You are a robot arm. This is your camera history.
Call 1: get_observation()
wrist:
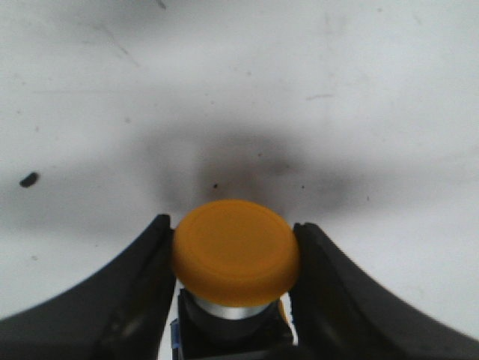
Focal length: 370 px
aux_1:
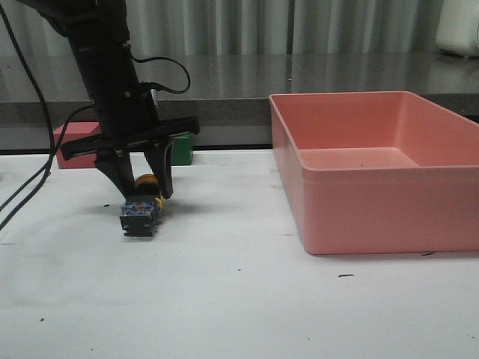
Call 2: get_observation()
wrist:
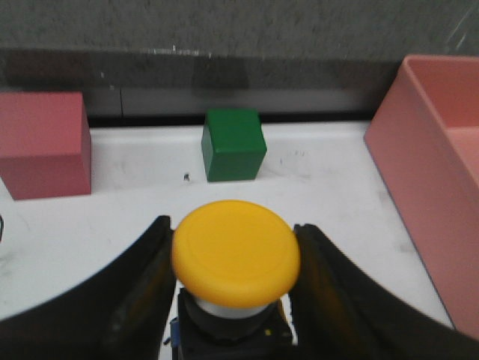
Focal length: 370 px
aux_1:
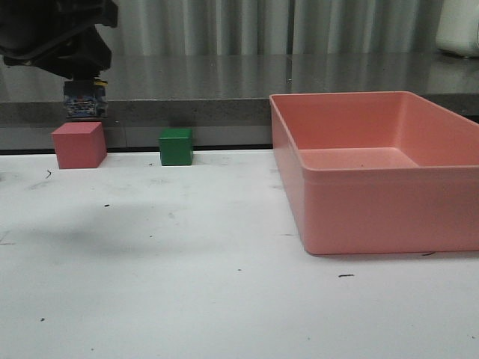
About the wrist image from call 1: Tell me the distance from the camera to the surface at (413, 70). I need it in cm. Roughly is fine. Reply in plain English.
It's 13 centimetres away.

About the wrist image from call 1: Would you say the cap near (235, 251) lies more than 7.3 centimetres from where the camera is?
Yes

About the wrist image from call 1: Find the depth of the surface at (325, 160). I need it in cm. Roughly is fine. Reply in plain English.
Approximately 14 centimetres.

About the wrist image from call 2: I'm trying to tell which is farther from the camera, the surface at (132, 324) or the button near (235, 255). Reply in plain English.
Probably the button near (235, 255).

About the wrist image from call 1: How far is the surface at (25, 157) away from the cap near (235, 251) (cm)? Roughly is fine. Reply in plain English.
Estimated: 7 centimetres.

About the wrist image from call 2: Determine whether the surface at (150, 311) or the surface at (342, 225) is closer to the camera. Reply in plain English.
The surface at (150, 311) is closest.

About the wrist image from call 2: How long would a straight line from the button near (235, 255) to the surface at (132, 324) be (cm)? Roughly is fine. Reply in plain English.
They're about 3 centimetres apart.

